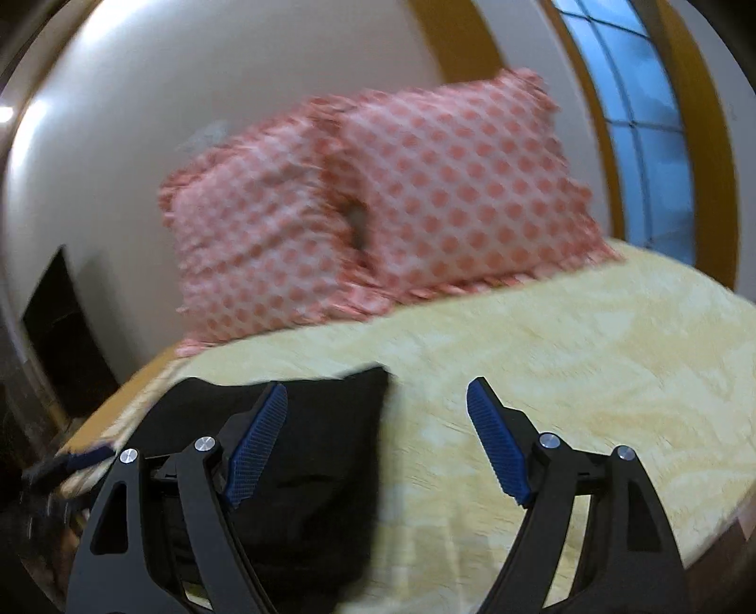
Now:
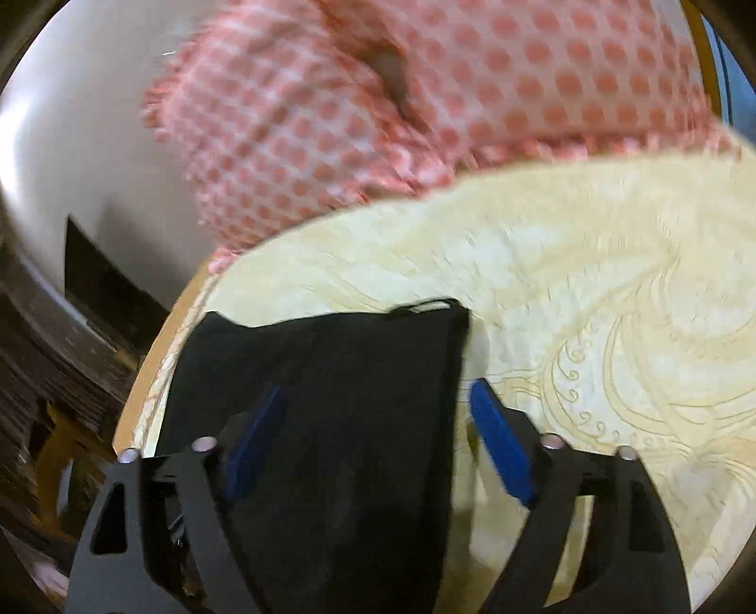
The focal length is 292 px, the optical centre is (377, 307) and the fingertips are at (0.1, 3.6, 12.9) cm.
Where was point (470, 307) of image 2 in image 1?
[390, 372]
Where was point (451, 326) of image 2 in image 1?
[377, 381]
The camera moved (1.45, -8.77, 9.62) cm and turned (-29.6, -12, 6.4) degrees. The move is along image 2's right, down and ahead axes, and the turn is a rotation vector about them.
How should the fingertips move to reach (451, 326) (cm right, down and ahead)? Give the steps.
Same point in image 1: (377, 381)
Lens distortion: small
Without the rotation = (377, 381) rotated by (29.6, 12, -6.4) degrees = (440, 222)
Shift in y = 222 − 326 = -104 px
Pixels from centre = 222 − 307 = -85 px
Depth = (focal length × move down − pixels from centre × move ahead) / shift = (292 × (-8.77) − (-85) × 9.62) / (-104) = (-2560.84 − (-817.7)) / (-104) = -1743.14 / (-104) = 16.8 cm
Right of the camera ≈ 4.4 cm
Down from the camera ≈ 1.1 cm
Offset = (right, down, depth) − fingertips = (4.4, 1.1, 16.8) − (0.1, 3.6, 12.9) = (4.3, -2.5, 3.9) cm
Would closing now pinch that exact spot? no
